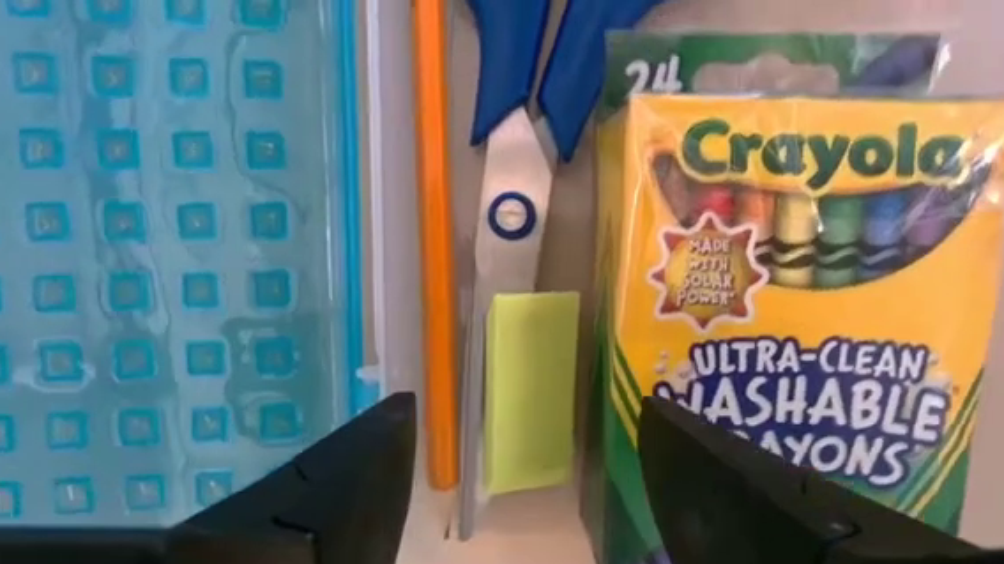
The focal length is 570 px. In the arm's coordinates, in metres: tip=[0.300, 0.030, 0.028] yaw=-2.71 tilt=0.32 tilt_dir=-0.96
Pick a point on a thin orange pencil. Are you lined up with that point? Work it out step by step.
Thin orange pencil: at (433, 230)
Spot straight below the gripper: (527, 405)
Gap right in the picture ≈ -0.021 m
Gap up in the picture ≈ 0.040 m
Picture right, in the arm's axes = (cos(yaw), sin(yaw)) = (cos(-2.71), sin(-2.71)) = (-0.908, -0.418)
Picture up, in the arm's axes = (-sin(yaw), cos(yaw)) = (0.418, -0.908)
Move = gap right × picture right + gap up × picture up = -0.021 × (-0.908, -0.418) + 0.040 × (0.418, -0.908) = (0.036, -0.028) m
Target = tip + move = (0.300, 0.030) + (0.036, -0.028) = (0.336, 0.002) m
Distance to move = √(0.036² + (-0.028)²) = 0.046 m
Lined up (within 0.02 m)? 0.046 ≥ 0.02, so no
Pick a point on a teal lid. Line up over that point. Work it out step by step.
Teal lid: at (121, 248)
Spot straight below the gripper: (527, 405)
Gap right in the picture ≈ -0.098 m
Gap up in the picture ≈ 0.038 m
Picture right, in the arm's axes = (cos(yaw), sin(yaw)) = (cos(-2.71), sin(-2.71)) = (-0.908, -0.418)
Picture up, in the arm's axes = (-sin(yaw), cos(yaw)) = (0.418, -0.908)
Move = gap right × picture right + gap up × picture up = -0.098 × (-0.908, -0.418) + 0.038 × (0.418, -0.908) = (0.105, 0.006) m
Target = tip + move = (0.300, 0.030) + (0.105, 0.006) = (0.405, 0.036) m
Distance to move = √(0.105² + 0.006²) = 0.105 m
Lined up before the move (within 0.02 m)? 0.105 ≥ 0.02, so no
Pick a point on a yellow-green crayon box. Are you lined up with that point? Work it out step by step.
Yellow-green crayon box: at (792, 303)
Spot straight below the gripper: (527, 405)
Gap right in the picture ≈ 0.048 m
Gap up in the picture ≈ 0.024 m
Picture right, in the arm's axes = (cos(yaw), sin(yaw)) = (cos(-2.71), sin(-2.71)) = (-0.908, -0.418)
Picture up, in the arm's axes = (-sin(yaw), cos(yaw)) = (0.418, -0.908)
Move = gap right × picture right + gap up × picture up = 0.048 × (-0.908, -0.418) + 0.024 × (0.418, -0.908) = (-0.034, -0.042) m
Target = tip + move = (0.300, 0.030) + (-0.034, -0.042) = (0.266, -0.012) m
Distance to move = √((-0.034)² + (-0.042)²) = 0.054 m
Lined up (within 0.02 m)? 0.054 ≥ 0.02, so no
